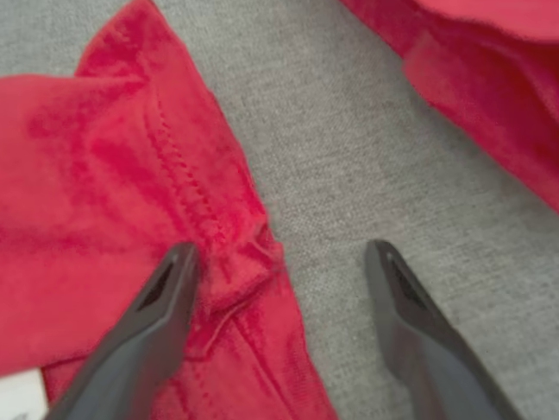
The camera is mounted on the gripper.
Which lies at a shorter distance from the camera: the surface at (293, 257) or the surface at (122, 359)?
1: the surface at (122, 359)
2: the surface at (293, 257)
1: the surface at (122, 359)
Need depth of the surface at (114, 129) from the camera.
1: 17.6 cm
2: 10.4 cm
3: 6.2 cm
2: 10.4 cm
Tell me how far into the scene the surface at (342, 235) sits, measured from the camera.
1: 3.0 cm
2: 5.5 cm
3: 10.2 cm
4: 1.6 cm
3: 10.2 cm
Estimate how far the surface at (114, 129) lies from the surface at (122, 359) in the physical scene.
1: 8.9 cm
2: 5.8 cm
2: 5.8 cm
